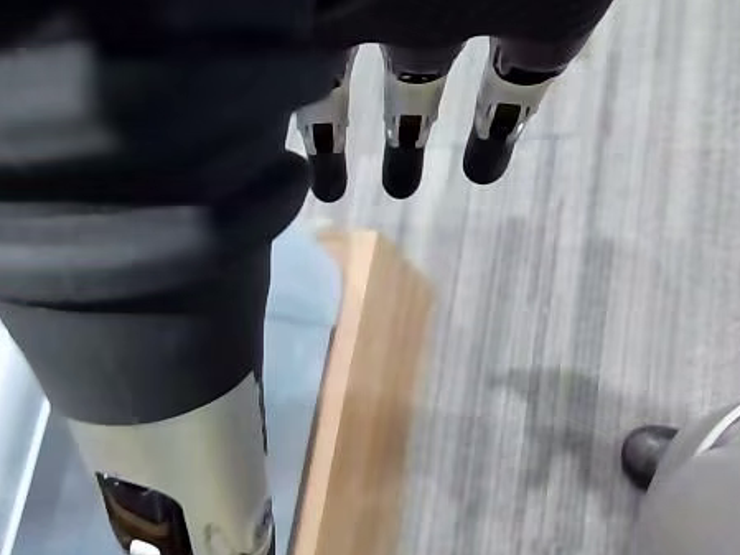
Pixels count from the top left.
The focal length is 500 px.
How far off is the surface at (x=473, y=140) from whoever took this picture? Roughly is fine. The camera is 0.15 metres from the surface at (x=473, y=140).
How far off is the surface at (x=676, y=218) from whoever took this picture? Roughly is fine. Approximately 0.56 metres.
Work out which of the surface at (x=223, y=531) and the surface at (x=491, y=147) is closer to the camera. The surface at (x=223, y=531) sits closer.
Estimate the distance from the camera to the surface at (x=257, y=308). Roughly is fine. Depth: 0.06 metres.
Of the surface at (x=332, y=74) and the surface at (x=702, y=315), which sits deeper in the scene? The surface at (x=702, y=315), I'd say.
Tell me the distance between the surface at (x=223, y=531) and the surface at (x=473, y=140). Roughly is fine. roughly 0.12 metres
